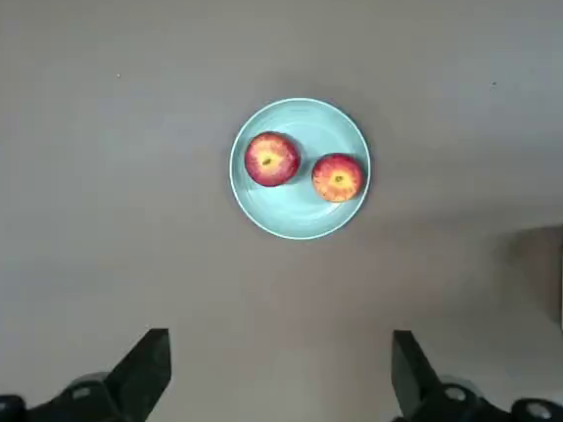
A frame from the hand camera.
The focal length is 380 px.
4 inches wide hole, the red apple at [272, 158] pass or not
yep
